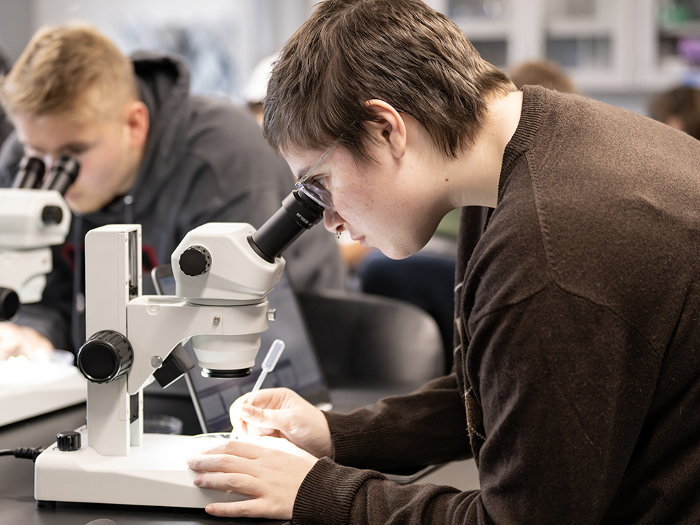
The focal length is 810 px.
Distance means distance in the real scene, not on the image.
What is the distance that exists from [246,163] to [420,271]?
2.16 feet

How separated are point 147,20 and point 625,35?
300 cm

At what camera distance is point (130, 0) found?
531 centimetres

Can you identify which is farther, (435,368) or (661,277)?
(435,368)

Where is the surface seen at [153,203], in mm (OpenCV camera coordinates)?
(-492, -147, 2006)

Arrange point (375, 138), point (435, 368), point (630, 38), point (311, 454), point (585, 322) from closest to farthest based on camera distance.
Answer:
point (585, 322)
point (375, 138)
point (311, 454)
point (435, 368)
point (630, 38)

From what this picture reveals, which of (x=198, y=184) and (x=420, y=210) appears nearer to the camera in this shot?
(x=420, y=210)

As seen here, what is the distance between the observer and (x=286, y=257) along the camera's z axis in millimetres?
2060

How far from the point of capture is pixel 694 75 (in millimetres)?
4523

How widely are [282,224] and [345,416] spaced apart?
1.24 feet

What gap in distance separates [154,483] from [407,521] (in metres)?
0.33

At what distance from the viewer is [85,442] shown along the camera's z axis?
3.64 ft

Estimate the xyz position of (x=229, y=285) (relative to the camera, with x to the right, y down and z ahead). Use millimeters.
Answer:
(-154, 30, 1022)

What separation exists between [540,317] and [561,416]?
10 centimetres

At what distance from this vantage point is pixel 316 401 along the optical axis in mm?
1526

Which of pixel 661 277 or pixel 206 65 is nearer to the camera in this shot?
pixel 661 277

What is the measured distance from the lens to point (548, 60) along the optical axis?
4.72 meters

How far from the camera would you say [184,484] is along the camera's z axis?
1026mm

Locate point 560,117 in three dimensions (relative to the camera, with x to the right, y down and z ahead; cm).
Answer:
(25, -17, 96)

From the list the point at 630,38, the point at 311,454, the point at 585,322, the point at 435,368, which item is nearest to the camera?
the point at 585,322

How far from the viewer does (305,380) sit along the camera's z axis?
59.9 inches

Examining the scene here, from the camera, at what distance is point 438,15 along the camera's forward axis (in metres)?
1.02

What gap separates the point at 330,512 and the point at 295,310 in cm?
65
